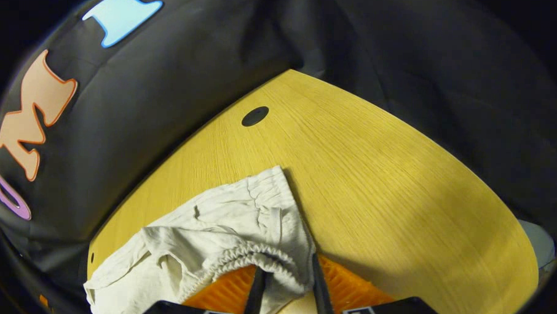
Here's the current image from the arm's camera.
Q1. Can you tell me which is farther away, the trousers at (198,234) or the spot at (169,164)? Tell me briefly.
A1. The spot at (169,164).

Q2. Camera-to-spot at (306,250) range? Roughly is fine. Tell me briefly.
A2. About 128 mm.

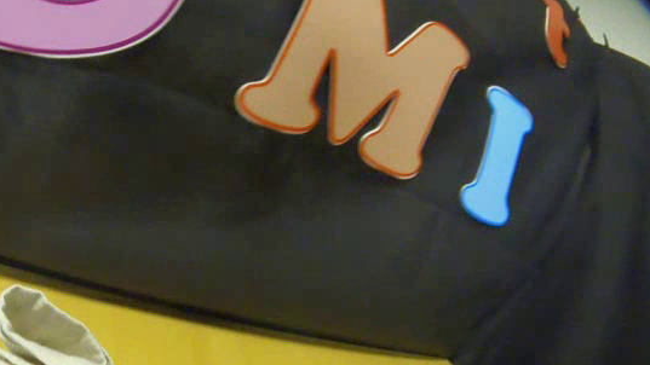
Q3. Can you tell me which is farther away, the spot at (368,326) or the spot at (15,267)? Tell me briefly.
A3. The spot at (368,326).

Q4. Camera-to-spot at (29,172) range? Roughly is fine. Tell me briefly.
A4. About 334 mm.

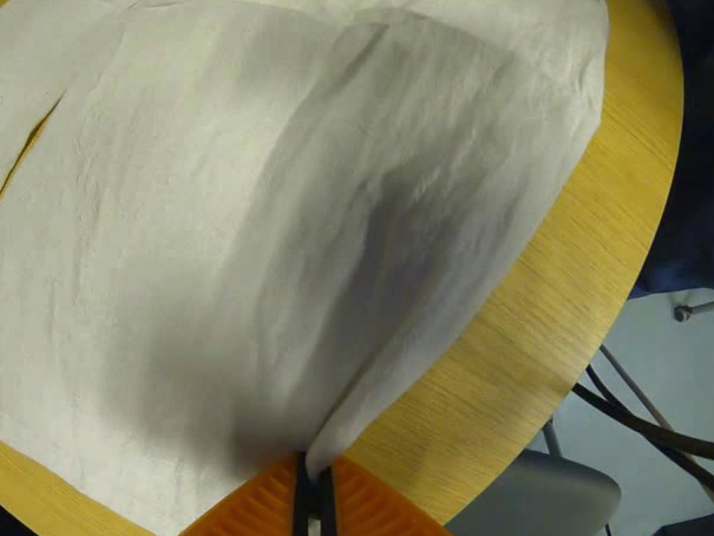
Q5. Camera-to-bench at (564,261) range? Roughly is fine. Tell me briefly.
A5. About 133 mm.

